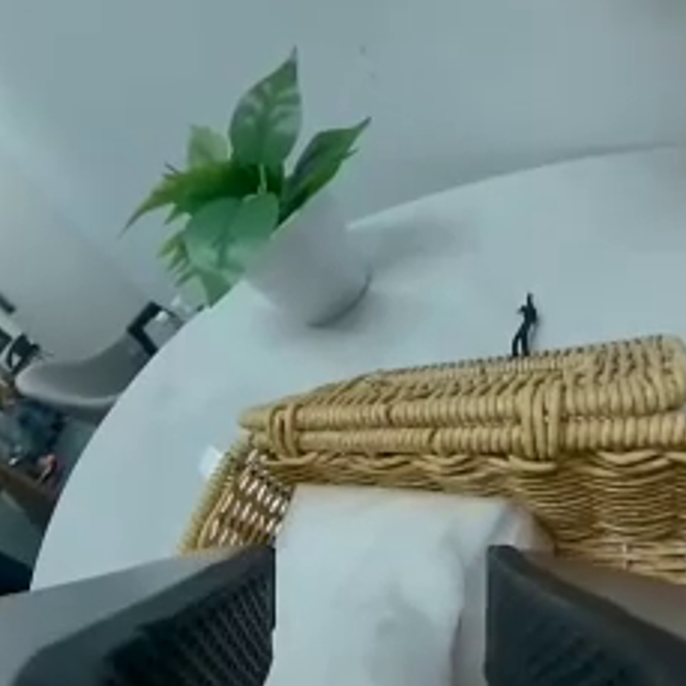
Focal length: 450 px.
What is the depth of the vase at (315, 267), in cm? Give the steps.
Actual size ≈ 8.7 cm
Edges: (275, 308), (349, 234)
Size in the image = √((349 - 275)² + (308 - 234)²) = 105 px
Distance from the camera = focal length × actual size / size in the image = 450 × 8.7 / 105 = 37.3 cm
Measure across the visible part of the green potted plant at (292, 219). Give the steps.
Actual size ≈ 20.2 cm
Edges: (195, 127), (364, 288)
Size in the image = √((364 - 195)² + (288 - 127)²) = 233 px
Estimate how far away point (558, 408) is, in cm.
11.8
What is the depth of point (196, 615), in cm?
6.6
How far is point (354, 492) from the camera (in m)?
0.176
